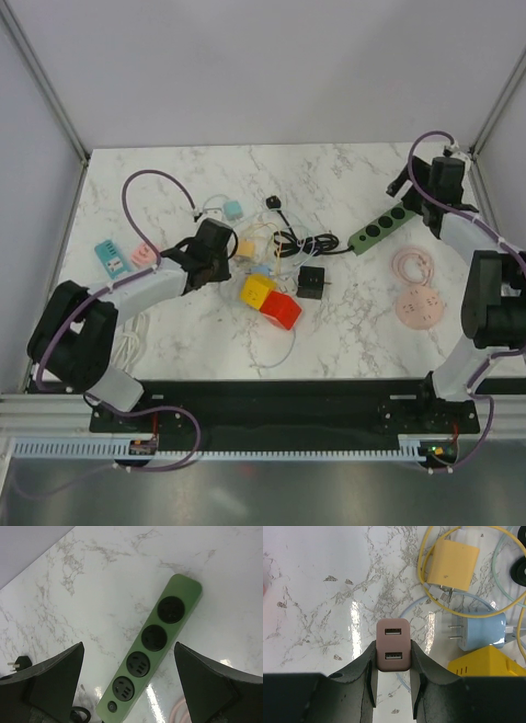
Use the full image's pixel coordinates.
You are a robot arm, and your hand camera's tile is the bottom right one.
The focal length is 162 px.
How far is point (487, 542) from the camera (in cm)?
17.9
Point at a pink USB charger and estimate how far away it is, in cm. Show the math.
Pixel: (393, 651)
Edges: (393, 618), (393, 671)
Size in the image = 671 - 618 = 53 px
Physical size ≈ 4.0 cm
Depth = focal length * physical size / size in the image = 162 * 4.0 / 53 = 12.2 cm
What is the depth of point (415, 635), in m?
0.194
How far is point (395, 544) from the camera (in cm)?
17.3
